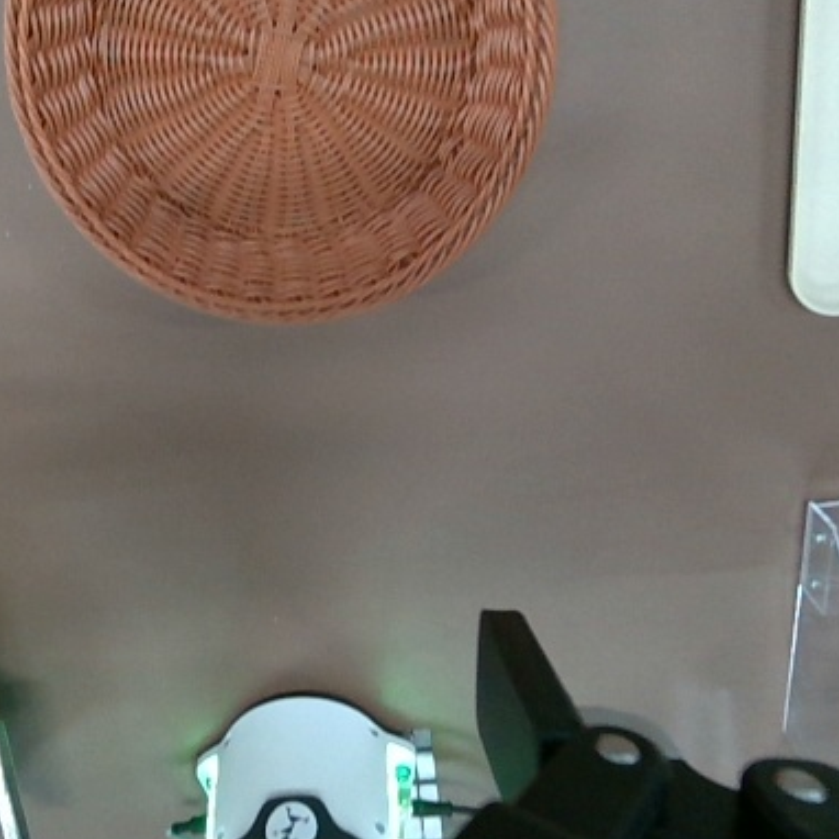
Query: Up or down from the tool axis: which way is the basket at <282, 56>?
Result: up
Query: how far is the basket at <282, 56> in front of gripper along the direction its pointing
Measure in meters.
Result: 0.358 meters
